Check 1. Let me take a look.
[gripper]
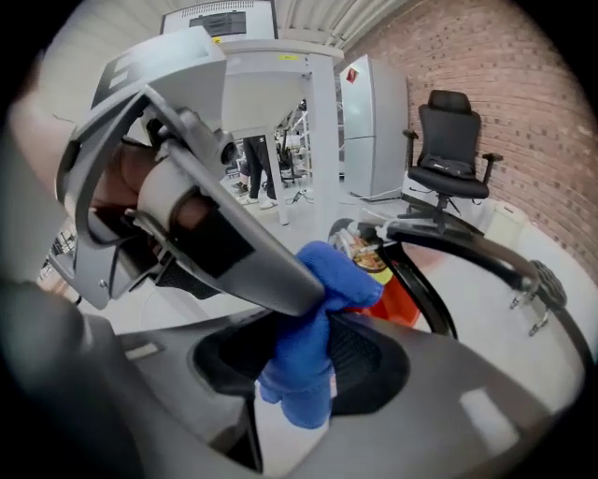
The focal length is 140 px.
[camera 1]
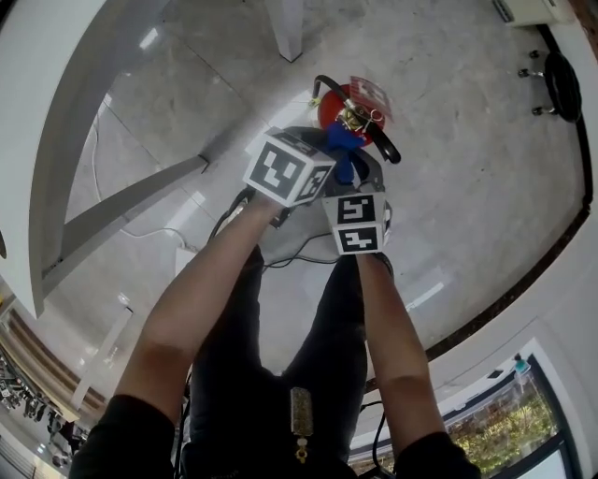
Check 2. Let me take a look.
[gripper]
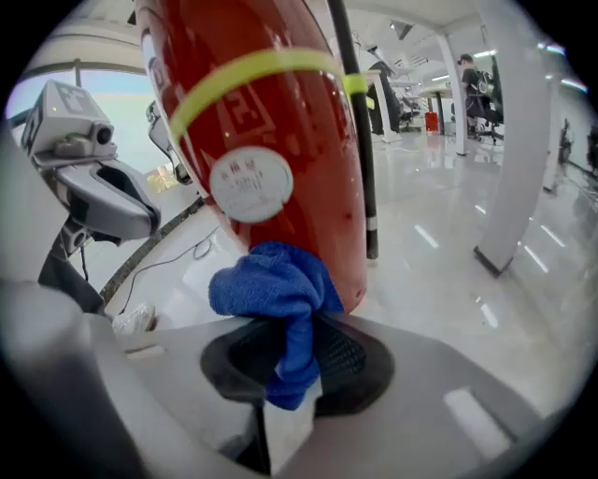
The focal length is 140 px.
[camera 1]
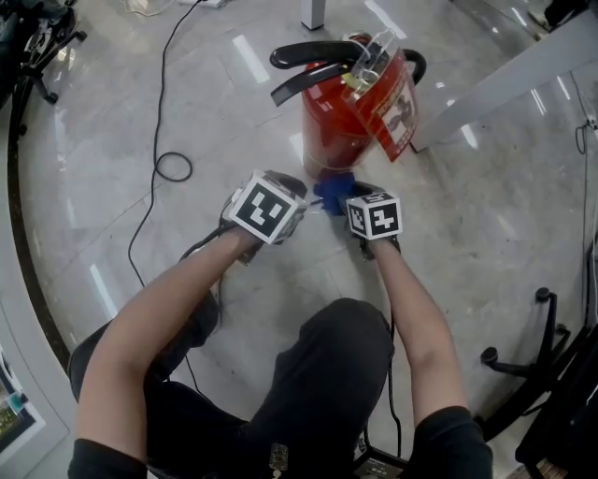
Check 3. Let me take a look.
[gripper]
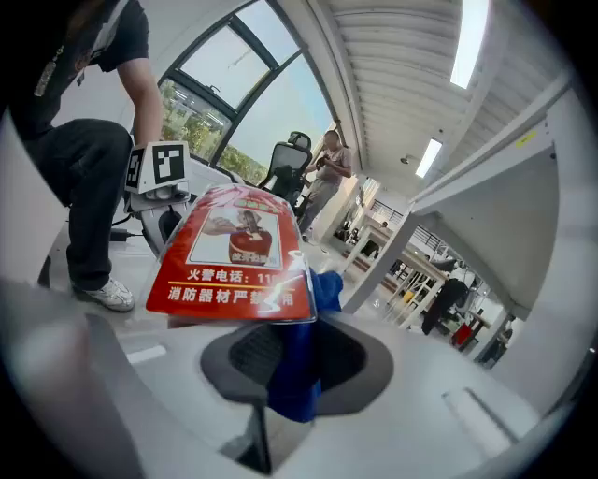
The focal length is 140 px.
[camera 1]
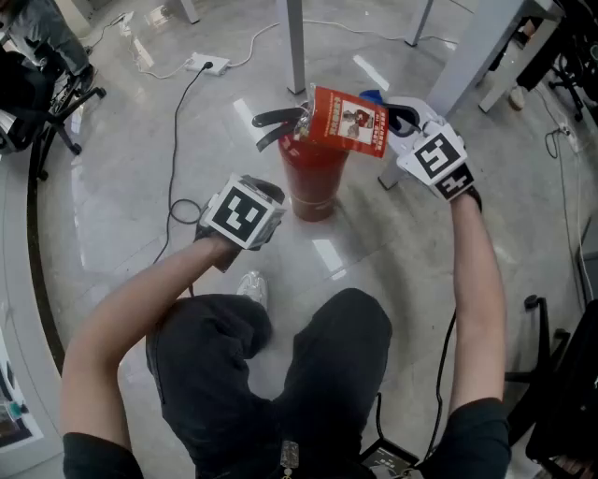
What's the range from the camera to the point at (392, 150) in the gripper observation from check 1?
1168 mm.
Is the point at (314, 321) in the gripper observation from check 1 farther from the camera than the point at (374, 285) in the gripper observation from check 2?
No.
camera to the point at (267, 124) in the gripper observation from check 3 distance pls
1766 mm.
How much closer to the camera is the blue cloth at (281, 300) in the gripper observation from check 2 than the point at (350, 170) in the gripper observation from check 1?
1483 mm.
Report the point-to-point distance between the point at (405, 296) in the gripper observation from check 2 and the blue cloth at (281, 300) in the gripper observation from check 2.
143 mm.
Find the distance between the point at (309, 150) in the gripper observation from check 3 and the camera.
1338 mm.
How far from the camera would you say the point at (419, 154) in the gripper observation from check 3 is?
2199 mm.
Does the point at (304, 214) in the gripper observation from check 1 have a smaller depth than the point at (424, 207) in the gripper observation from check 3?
No.
